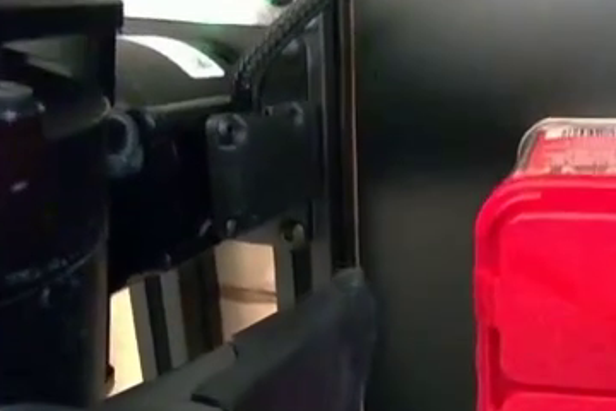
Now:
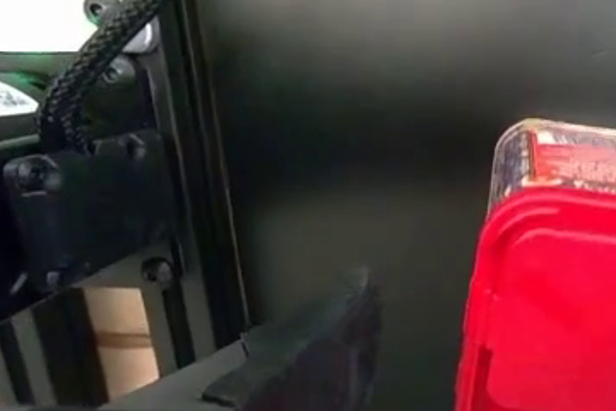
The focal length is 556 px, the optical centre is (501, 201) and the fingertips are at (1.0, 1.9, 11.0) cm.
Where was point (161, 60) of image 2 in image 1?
[321, 38]
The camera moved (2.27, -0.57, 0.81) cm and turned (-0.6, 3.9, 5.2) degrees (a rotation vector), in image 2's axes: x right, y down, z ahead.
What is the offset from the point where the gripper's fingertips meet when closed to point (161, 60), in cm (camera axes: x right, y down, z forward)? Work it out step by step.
Same point in image 1: (321, 38)
Lens distortion: small
Corrected for the turn = (321, 38) rotated by (0.6, -3.9, -5.2) degrees = (263, 47)
Disparity in x = 263 - 161 = 102 px
Pixels from centre = 263 - 501 = -238 px
Depth = (focal length * move right - pixels from centre * move ahead) / disparity = (556 * 2.27 - (-238) * 0.81) / 102 = (1262.12 - (-192.78)) / 102 = 1454.9 / 102 = 14.3 cm
Right of the camera = (x - centre x) * depth / focal length = (161 - 501) * 14.3 / 556 = -8.7 cm
Down from the camera = (y - centre y) * depth / focal length = (60 - 201) * 14.3 / 556 = -3.6 cm
From the fingertips = (right, down, depth) - fingertips = (-8.7, -3.6, 14.3) - (1.0, 1.9, 11.0) = (-9.7, -5.5, 3.3) cm
Would closing now pinch that exact spot? no
